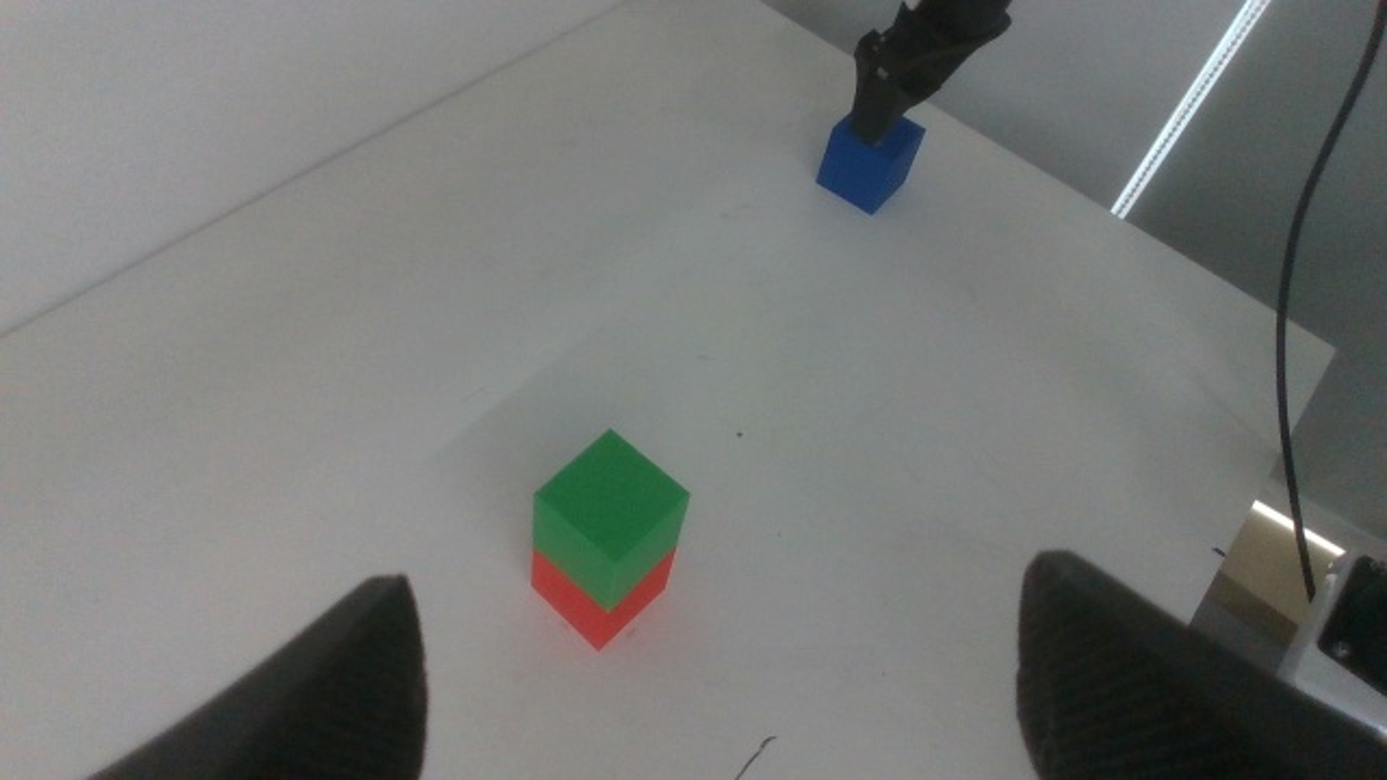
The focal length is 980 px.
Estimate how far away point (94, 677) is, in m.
0.468
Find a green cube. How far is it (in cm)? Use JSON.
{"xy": [610, 505], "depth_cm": 41.9}
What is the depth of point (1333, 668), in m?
0.486
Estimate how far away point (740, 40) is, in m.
0.902
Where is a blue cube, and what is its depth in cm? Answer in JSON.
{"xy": [863, 170], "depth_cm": 72.0}
